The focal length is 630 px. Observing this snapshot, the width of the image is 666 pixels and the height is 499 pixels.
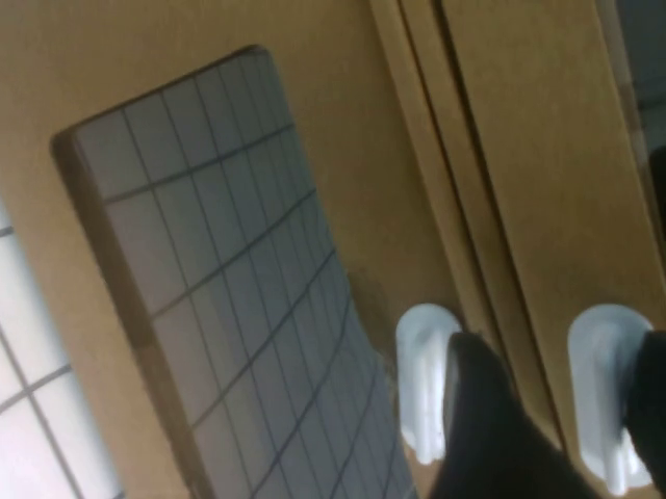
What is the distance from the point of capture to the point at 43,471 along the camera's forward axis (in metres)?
0.199

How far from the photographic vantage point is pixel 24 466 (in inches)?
7.69

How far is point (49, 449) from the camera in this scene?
202mm

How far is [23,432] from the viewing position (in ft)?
0.646

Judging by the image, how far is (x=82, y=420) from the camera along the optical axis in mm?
213

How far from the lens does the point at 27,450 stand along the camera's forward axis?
0.197 meters

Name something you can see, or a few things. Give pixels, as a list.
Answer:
- window (209, 261)

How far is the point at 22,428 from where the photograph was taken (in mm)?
197
